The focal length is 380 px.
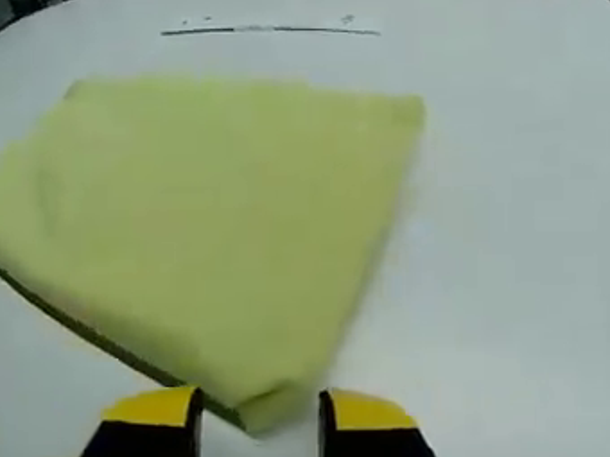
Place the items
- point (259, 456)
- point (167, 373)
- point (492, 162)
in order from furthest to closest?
1. point (492, 162)
2. point (167, 373)
3. point (259, 456)

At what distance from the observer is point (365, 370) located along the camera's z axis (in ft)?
0.442

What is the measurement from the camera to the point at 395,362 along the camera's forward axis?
0.135m

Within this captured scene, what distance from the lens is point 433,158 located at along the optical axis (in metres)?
0.211

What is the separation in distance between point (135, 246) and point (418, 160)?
0.165 metres

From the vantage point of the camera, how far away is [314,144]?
0.223m

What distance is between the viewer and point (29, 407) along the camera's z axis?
12.4 cm

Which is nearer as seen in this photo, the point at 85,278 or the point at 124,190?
the point at 85,278

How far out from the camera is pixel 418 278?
0.523 ft

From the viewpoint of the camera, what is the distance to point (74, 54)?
46.6cm

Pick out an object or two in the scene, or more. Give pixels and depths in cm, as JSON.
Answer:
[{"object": "desk", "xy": [575, 187], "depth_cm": 18.4}]

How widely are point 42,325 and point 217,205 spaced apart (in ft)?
0.378

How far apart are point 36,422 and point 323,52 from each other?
0.351 m

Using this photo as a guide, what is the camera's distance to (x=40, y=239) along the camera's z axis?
196 millimetres

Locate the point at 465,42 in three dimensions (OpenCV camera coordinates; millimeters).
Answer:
(169, -184, 326)

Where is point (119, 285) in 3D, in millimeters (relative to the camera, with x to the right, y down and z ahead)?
(-90, 29, 168)

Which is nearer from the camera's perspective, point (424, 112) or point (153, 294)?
point (153, 294)

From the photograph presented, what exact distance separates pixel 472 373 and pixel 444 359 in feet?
0.044
